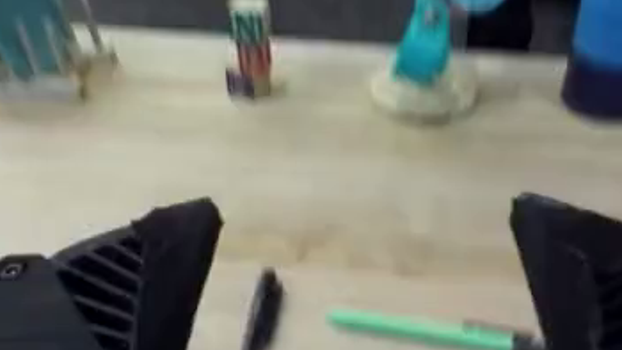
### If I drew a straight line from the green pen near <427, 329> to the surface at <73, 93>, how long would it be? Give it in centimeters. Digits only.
40.2

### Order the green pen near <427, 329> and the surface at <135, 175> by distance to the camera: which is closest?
green pen near <427, 329>

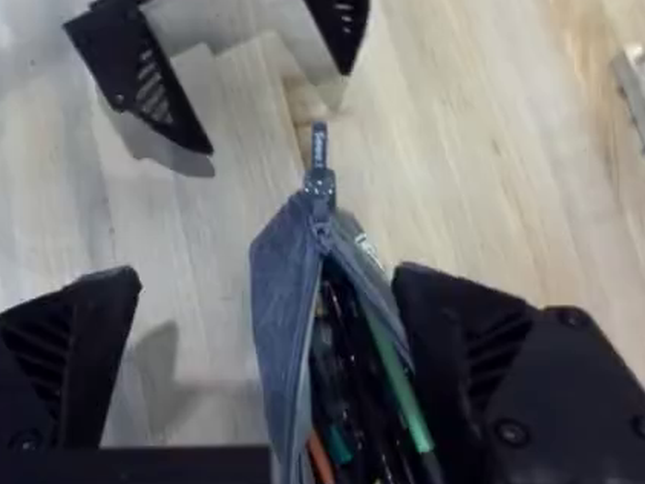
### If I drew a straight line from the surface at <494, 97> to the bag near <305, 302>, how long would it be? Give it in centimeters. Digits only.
24.5

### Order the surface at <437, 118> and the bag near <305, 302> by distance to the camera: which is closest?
bag near <305, 302>

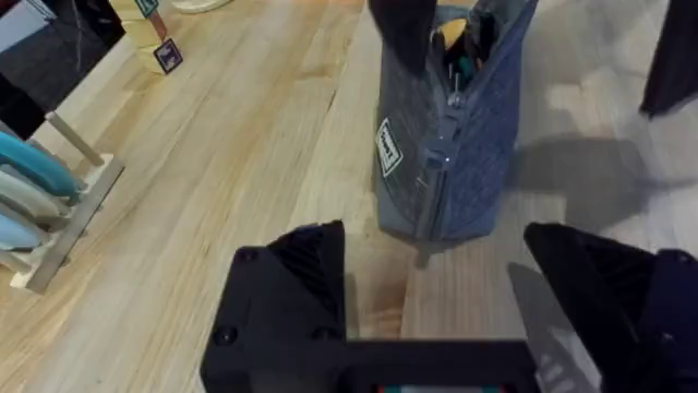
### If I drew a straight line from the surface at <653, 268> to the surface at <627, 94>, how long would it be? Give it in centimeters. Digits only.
22.1

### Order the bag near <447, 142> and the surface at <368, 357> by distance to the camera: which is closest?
surface at <368, 357>

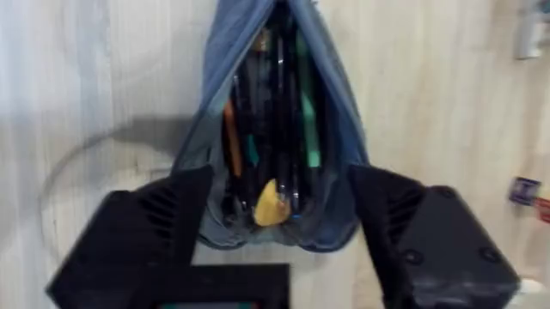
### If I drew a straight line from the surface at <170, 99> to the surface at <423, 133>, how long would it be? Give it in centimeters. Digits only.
25.1

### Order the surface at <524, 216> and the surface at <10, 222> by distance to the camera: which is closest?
surface at <10, 222>

